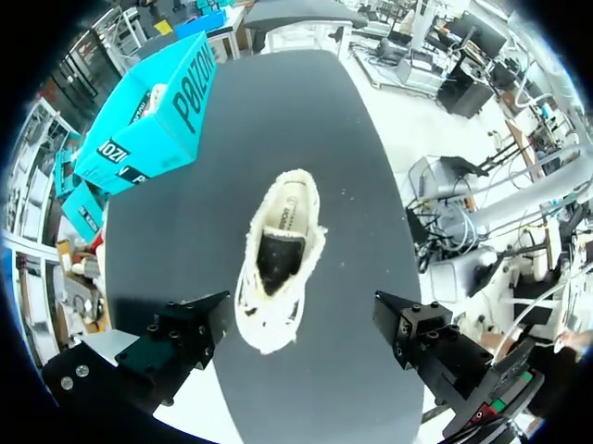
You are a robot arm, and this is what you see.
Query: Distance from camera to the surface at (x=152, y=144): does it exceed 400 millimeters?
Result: No
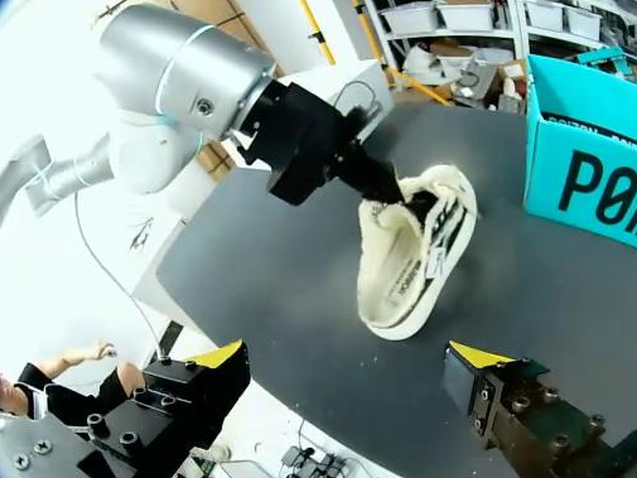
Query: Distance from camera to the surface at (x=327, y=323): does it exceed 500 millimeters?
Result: No
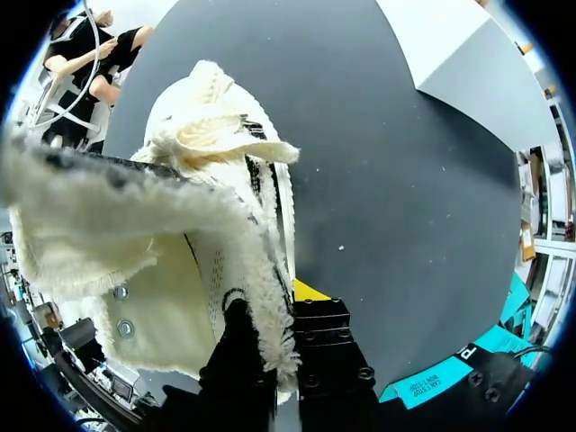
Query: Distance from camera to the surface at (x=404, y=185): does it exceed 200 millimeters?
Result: No
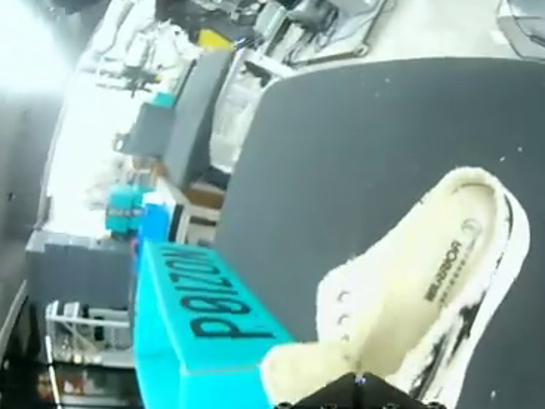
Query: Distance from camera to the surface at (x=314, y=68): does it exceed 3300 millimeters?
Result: No
